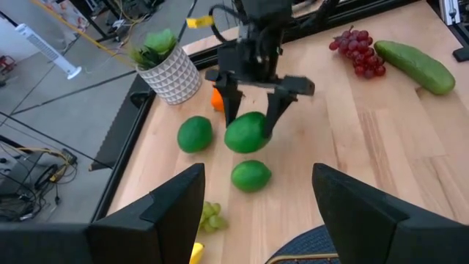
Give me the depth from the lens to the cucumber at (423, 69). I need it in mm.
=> 378 millimeters
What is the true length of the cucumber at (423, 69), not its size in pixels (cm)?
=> 15.1 centimeters
